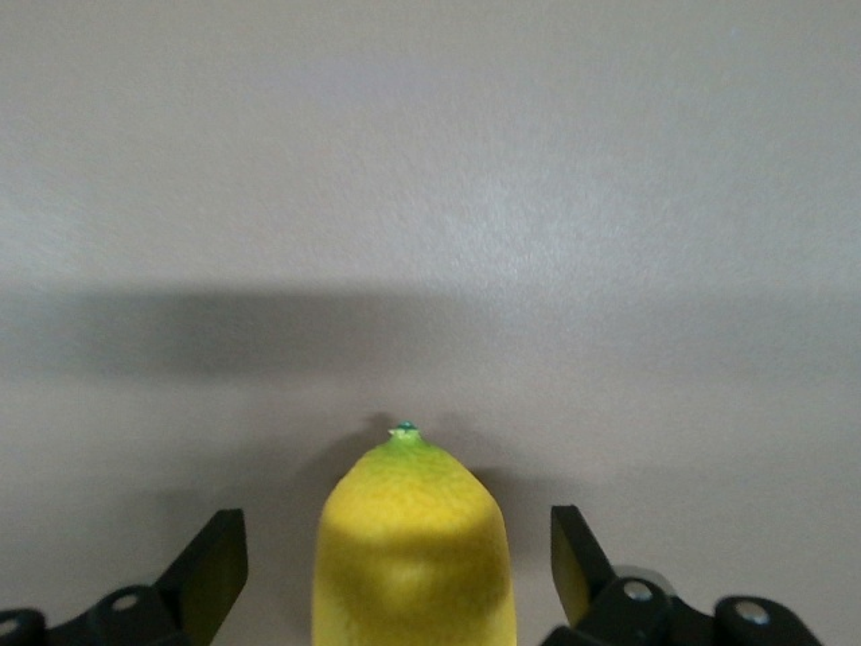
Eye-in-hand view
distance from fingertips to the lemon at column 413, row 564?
About 0.038 metres.
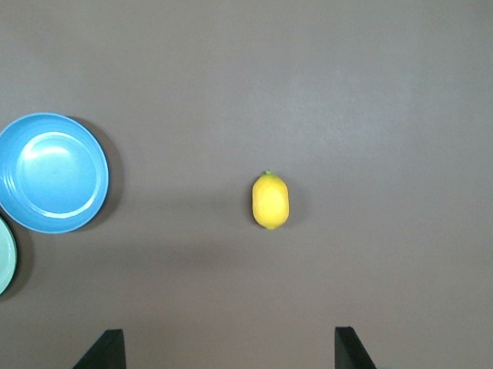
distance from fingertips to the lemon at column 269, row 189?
About 0.391 metres.
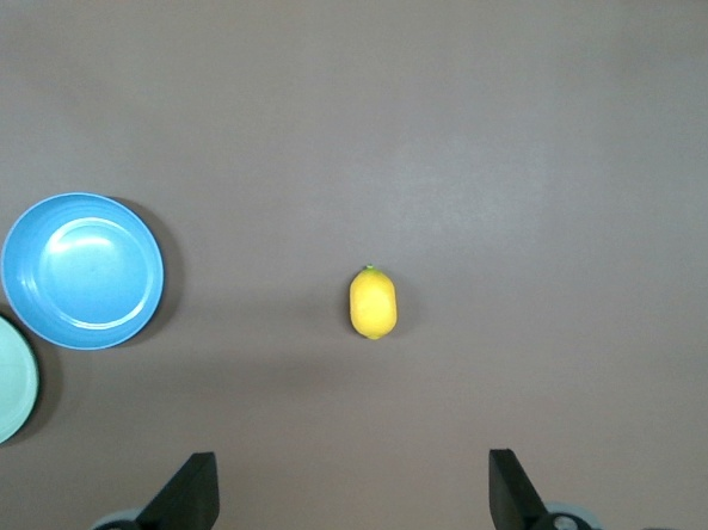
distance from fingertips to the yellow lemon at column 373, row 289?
About 0.395 metres.
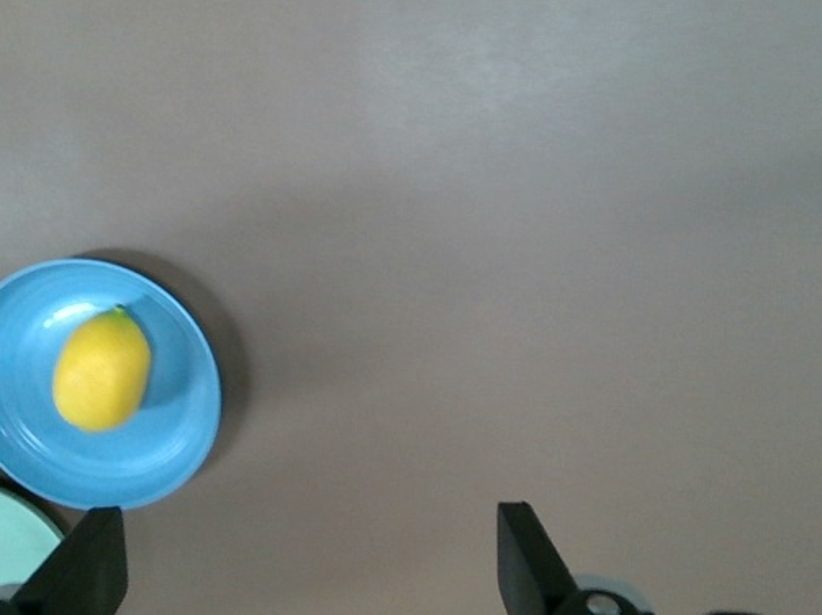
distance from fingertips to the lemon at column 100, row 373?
About 0.305 metres.
